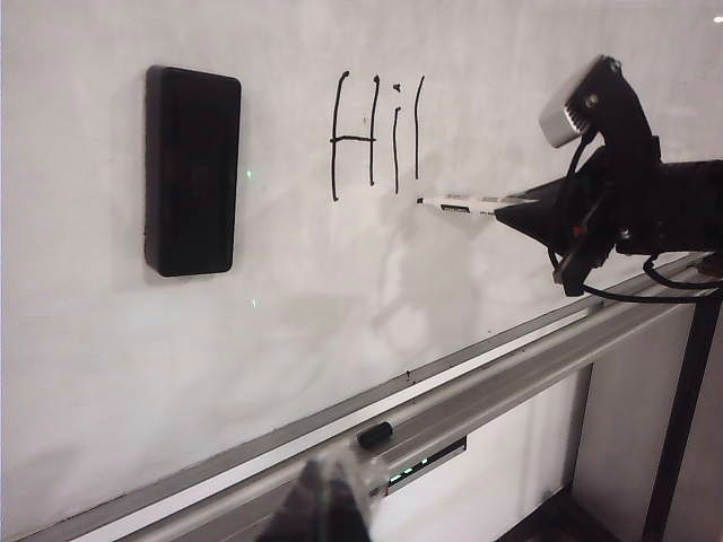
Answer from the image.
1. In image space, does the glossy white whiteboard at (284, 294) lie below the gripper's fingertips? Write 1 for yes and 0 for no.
0
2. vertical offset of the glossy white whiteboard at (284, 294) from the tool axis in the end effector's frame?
down by 135 millimeters
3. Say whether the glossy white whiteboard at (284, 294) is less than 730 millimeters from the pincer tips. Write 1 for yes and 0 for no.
1
